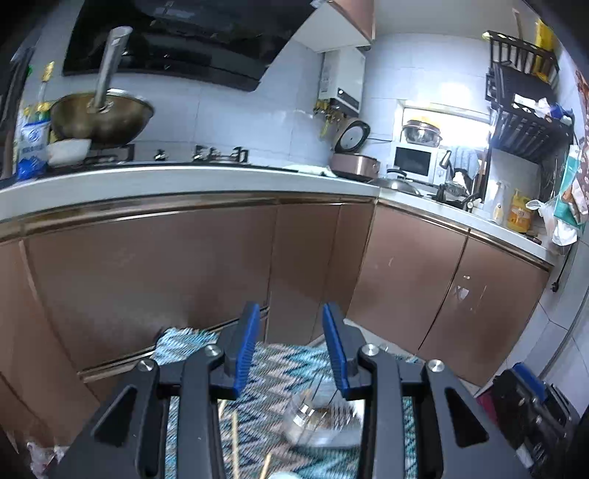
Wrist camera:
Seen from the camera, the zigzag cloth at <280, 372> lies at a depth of 0.381m.
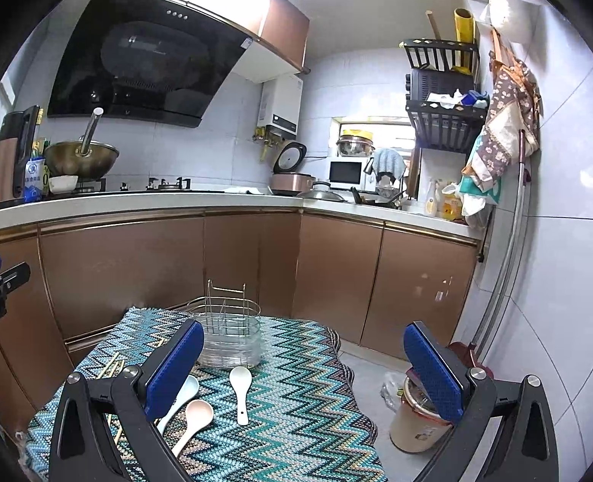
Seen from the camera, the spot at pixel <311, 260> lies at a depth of 1.257m.
